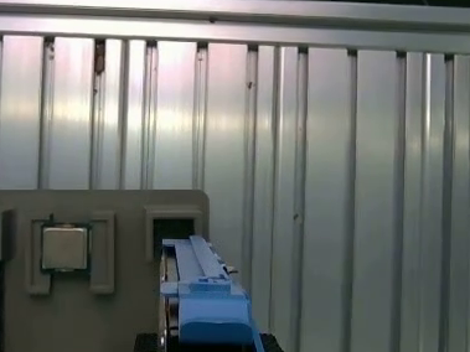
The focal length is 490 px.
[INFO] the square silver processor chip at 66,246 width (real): 1.3 inches
